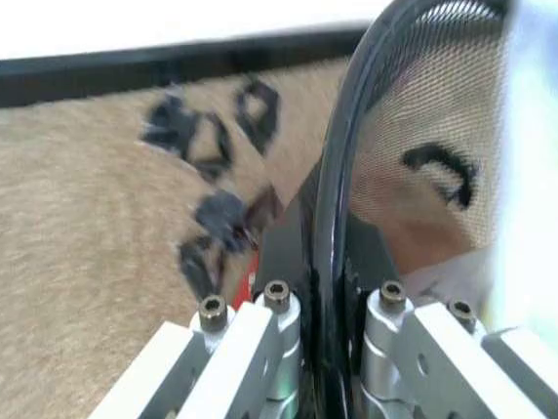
the spot at pixel <301, 40> / the spot at pixel <231, 181> distance (metres)	0.160
distance from camera to the spot at pixel <231, 181> (metres)	0.381
estimated 3D distance, the spot at pixel <26, 398> to the spot at pixel <126, 212> (metres)	0.153
distance from camera to the spot at pixel <203, 292> (metres)	0.346
